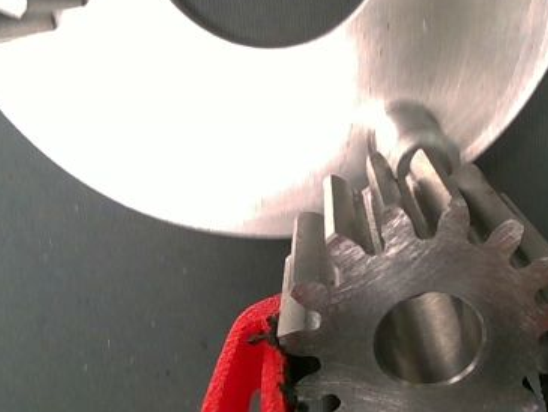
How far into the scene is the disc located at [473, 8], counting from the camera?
12.2 cm

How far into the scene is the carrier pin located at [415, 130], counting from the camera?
12.2 cm

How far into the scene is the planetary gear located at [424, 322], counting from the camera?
8.6 cm

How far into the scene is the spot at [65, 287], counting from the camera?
15.5 cm

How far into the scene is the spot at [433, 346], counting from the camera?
8.5 cm

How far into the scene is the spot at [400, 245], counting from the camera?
7.6 cm

